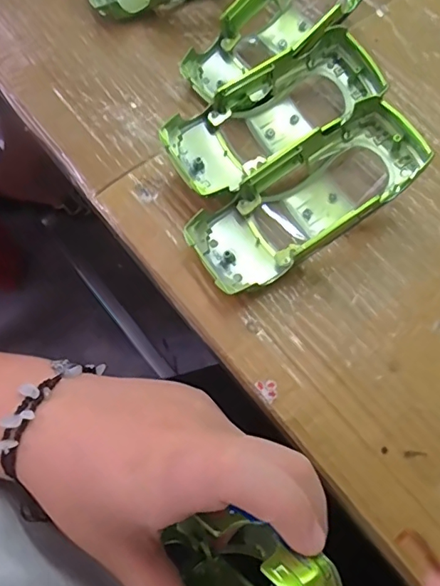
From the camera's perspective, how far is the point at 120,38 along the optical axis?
1.111ft

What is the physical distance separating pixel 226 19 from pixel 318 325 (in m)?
0.200

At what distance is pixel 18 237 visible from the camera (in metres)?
0.987

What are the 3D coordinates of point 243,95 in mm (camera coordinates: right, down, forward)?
(14, -118, 296)

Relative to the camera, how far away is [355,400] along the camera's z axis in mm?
254

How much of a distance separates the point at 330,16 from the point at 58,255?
0.850 metres

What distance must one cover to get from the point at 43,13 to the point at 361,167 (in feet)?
0.790

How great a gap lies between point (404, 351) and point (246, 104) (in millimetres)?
172

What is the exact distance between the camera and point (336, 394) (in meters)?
0.255

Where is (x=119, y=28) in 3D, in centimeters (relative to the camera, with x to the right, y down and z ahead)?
(-6.9, -18.2, 34.0)

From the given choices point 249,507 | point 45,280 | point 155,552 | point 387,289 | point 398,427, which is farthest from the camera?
point 45,280

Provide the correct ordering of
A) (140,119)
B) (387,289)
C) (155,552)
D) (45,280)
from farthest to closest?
(45,280), (140,119), (387,289), (155,552)

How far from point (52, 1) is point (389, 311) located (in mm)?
309

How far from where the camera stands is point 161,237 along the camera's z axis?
283 mm

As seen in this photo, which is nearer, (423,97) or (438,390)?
(438,390)

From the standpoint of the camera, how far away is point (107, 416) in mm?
224

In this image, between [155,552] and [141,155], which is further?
[141,155]

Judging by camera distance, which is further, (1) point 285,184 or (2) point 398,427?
(1) point 285,184

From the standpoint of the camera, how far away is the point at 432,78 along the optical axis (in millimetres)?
332

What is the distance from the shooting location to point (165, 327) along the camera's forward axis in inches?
44.20

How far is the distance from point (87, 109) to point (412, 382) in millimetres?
251

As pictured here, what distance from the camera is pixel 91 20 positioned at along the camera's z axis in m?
0.340

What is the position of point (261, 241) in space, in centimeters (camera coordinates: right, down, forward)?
(2.4, -2.9, 28.3)
